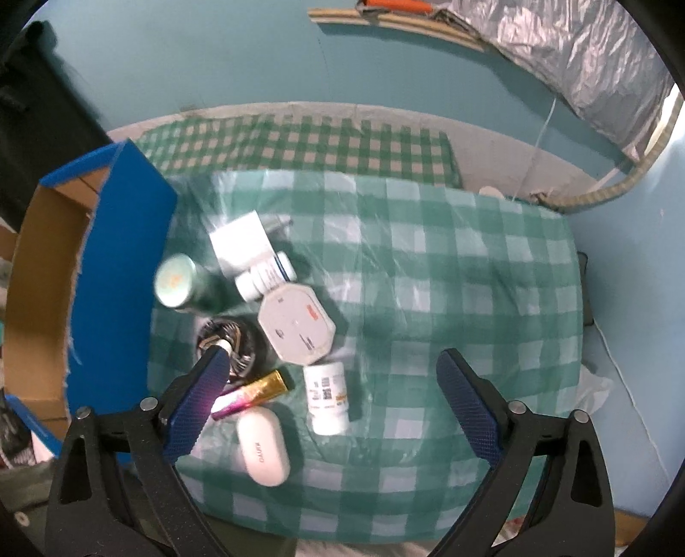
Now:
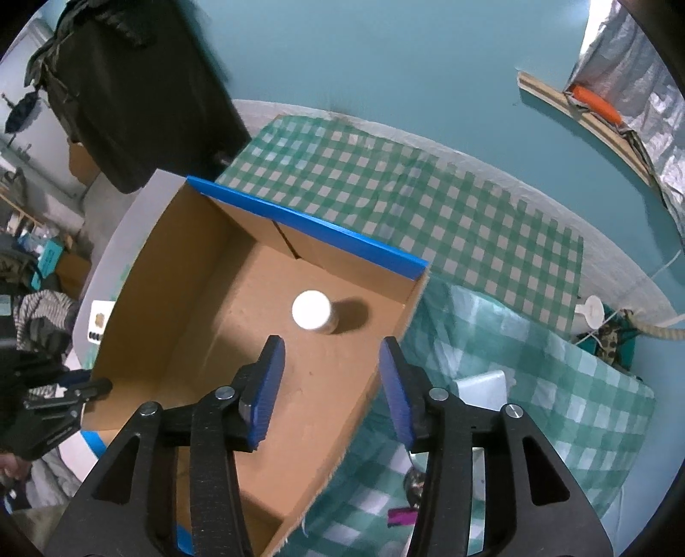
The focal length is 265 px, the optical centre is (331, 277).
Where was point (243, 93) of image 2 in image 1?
[113, 123]
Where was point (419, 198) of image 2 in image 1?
[261, 152]
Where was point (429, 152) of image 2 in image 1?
[266, 113]
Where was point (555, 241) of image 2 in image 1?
[412, 144]
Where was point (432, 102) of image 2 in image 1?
[253, 69]
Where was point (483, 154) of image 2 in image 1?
[313, 95]
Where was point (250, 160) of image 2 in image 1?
hidden
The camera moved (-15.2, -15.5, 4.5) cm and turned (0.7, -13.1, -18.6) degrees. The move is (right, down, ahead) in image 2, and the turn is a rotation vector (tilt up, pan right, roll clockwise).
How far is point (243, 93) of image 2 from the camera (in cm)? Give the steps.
Match in image 1: (113, 123)
Lens distortion: too large to triangulate
Estimated depth ~ 81.3 cm
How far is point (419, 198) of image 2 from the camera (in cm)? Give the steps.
Match in image 1: (261, 152)
Lens distortion: too large to triangulate
Estimated depth ~ 64.0 cm
